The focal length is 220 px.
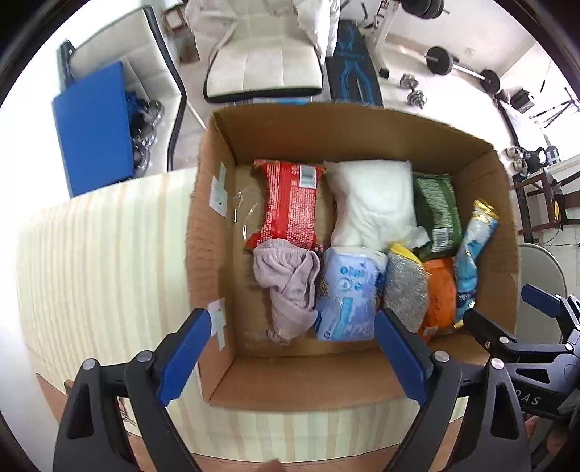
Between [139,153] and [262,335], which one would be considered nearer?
[262,335]

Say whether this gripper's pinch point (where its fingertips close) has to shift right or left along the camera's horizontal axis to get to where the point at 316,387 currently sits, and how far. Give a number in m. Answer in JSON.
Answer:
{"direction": "right", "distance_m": 0.021}

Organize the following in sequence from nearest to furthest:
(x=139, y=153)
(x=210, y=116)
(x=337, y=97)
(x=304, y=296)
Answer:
(x=210, y=116), (x=304, y=296), (x=139, y=153), (x=337, y=97)

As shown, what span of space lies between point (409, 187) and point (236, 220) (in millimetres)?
196

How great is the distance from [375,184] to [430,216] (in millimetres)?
84

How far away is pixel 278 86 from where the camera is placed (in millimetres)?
591

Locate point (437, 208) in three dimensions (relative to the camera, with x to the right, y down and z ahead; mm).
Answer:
(166, -43, 213)

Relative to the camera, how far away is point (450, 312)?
20.1 centimetres

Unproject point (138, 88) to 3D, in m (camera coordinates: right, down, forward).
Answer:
(-0.536, -0.551, 0.486)

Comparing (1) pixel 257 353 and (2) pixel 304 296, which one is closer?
(2) pixel 304 296

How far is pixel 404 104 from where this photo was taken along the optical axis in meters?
1.02

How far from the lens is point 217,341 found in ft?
0.60

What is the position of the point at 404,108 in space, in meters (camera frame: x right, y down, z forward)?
(0.673, -0.828, 1.019)

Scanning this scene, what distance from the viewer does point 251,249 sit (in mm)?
228

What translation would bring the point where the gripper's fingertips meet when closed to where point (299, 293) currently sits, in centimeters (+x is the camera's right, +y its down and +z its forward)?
(0.7, 0.8, 6.7)

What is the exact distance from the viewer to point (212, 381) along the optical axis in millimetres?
154

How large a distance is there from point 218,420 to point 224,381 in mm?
143

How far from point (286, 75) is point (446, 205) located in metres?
0.68

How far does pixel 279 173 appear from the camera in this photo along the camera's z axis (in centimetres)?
21.8

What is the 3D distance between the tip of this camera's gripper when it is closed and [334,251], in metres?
0.08

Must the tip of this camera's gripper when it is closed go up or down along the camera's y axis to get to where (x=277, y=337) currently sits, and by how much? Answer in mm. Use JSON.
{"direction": "down", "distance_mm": 59}

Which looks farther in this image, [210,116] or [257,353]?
[257,353]

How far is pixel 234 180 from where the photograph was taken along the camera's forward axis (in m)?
0.24

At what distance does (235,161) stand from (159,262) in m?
0.16

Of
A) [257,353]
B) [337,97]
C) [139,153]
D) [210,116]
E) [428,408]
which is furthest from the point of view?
[337,97]

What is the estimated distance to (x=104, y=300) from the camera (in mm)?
242

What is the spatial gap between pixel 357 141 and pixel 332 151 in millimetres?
32
